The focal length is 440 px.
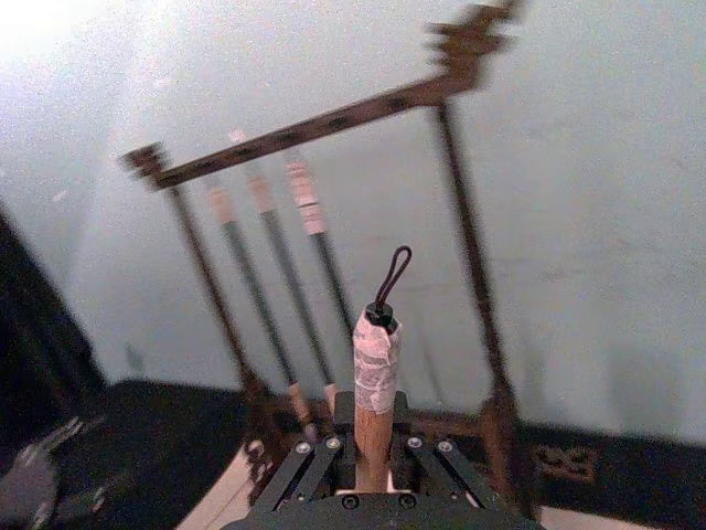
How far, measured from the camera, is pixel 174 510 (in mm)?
487

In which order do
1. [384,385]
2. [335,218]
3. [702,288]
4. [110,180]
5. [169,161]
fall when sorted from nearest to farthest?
[384,385]
[702,288]
[335,218]
[169,161]
[110,180]

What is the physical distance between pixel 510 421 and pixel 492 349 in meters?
0.06

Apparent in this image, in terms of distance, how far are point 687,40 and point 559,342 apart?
0.812ft

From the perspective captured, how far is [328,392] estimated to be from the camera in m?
0.37

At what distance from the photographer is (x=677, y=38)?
0.884 ft

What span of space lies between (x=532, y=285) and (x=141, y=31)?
1.617ft

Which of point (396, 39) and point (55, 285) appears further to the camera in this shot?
point (55, 285)

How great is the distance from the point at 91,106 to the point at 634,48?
61.7cm

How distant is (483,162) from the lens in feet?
1.18

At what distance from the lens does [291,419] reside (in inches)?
17.42

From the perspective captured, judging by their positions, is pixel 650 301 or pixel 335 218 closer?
pixel 650 301

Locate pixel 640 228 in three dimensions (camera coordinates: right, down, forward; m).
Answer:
(0.218, -0.028, 0.325)

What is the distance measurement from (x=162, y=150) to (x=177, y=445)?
1.328ft

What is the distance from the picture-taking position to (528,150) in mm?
339

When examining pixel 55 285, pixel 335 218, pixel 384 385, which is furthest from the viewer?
pixel 55 285

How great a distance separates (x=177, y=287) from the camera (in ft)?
2.20

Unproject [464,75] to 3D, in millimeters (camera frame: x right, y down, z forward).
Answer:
(60, -100, 227)

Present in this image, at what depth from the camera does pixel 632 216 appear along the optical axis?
12.74 inches

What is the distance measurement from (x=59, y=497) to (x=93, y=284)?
1.660ft

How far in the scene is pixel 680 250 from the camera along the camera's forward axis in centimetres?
31.8

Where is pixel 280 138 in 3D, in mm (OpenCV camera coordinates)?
(-47, -86, 293)

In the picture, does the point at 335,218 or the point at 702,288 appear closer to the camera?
the point at 702,288
